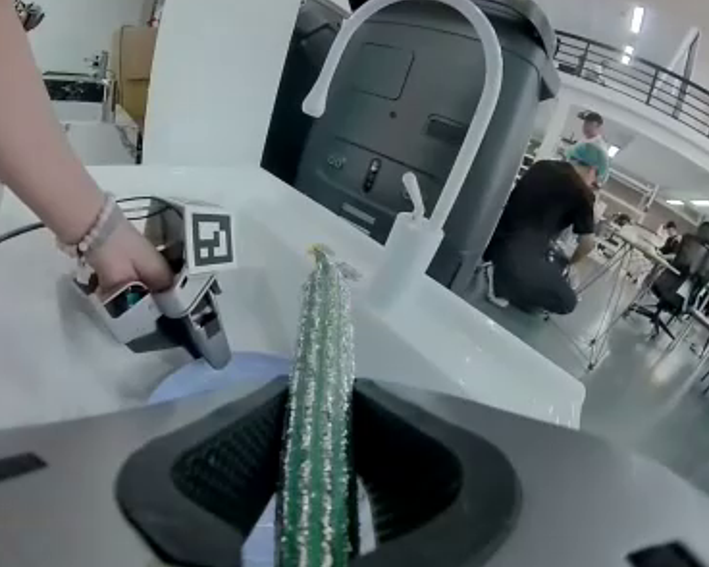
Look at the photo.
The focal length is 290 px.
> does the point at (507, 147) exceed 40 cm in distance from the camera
yes
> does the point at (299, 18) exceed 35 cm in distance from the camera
yes
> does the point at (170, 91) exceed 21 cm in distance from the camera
yes
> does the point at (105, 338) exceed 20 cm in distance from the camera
yes
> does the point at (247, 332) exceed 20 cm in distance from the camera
yes
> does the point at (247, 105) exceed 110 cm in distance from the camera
no
